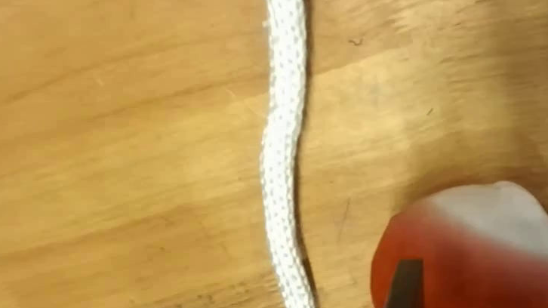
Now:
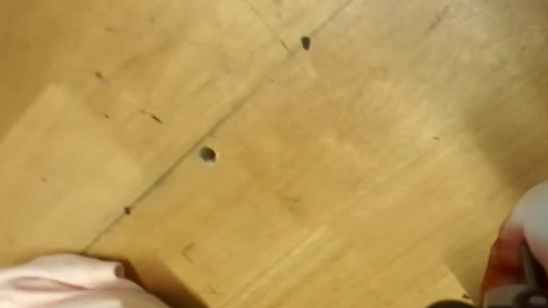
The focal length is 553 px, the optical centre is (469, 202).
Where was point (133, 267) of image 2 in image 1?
out of view
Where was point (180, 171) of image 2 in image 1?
out of view
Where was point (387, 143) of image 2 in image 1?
out of view
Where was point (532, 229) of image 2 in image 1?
moved
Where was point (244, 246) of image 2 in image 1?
out of view
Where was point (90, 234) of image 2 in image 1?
out of view
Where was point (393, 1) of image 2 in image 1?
out of view
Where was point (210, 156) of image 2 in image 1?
out of view
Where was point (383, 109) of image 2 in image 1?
out of view
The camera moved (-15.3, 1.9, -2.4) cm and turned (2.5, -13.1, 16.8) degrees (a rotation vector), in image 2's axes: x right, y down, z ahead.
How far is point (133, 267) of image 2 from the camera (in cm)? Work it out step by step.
In image 1: out of view, so can't triangulate
Depth by eye ~ 35.6 cm
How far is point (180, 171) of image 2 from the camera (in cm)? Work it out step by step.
In image 1: out of view, so can't triangulate
Depth by eye ~ 32.5 cm
